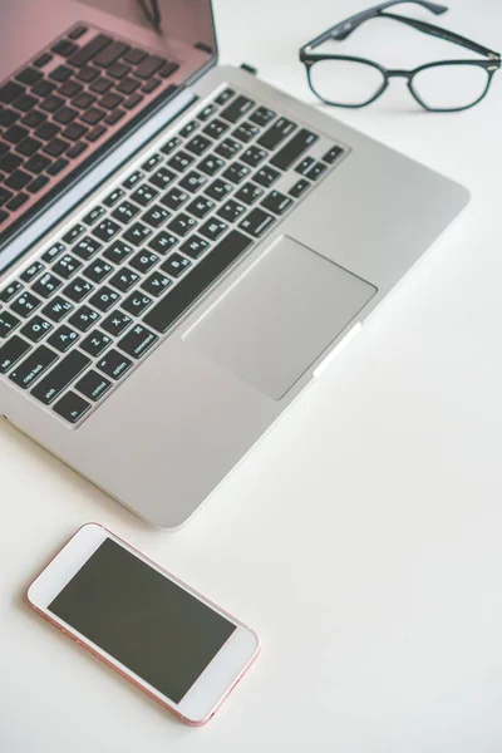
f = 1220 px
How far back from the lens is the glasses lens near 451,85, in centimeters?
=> 95.2
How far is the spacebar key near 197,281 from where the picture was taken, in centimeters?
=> 83.4
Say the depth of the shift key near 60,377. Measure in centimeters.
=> 78.9
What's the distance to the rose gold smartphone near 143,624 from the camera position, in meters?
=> 0.725
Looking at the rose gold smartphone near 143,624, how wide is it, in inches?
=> 2.5
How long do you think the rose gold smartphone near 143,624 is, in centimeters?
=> 13.0
